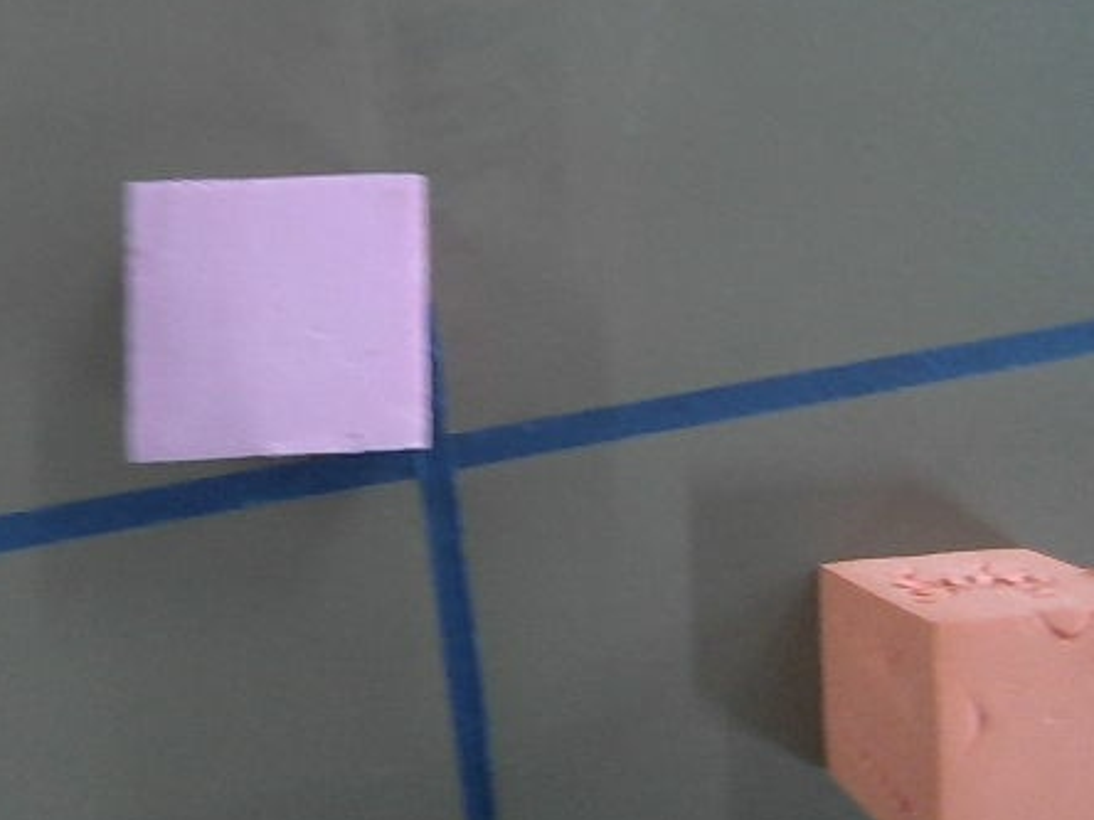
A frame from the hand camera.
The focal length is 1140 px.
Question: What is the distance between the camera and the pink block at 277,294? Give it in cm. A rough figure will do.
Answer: Around 24 centimeters.

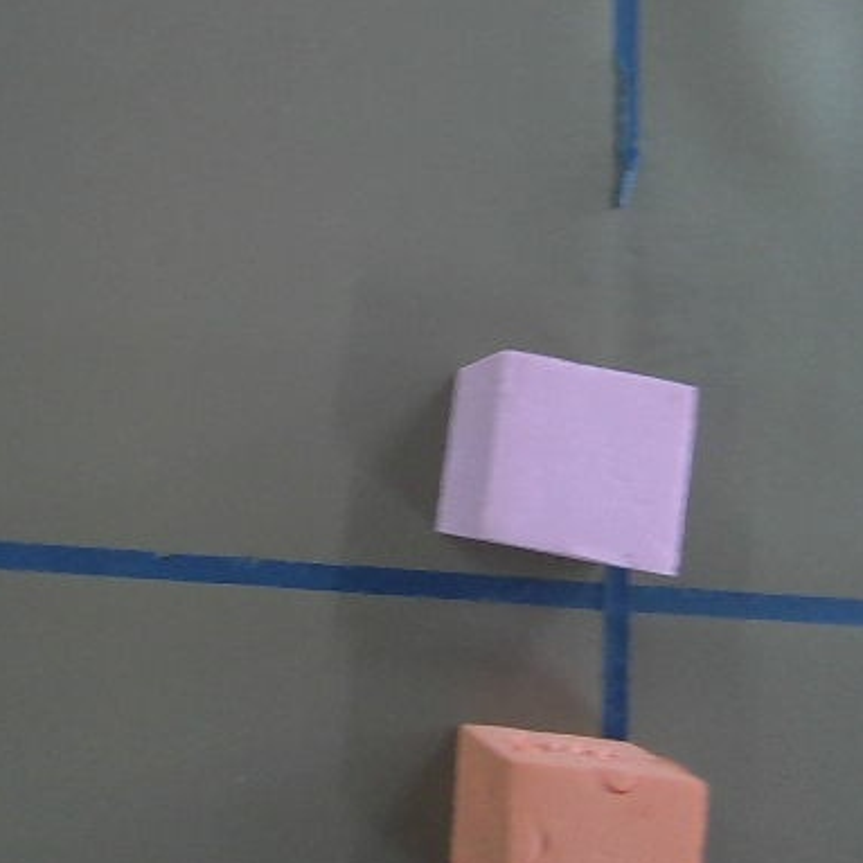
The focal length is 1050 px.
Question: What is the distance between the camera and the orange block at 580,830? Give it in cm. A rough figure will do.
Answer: Around 31 centimeters.

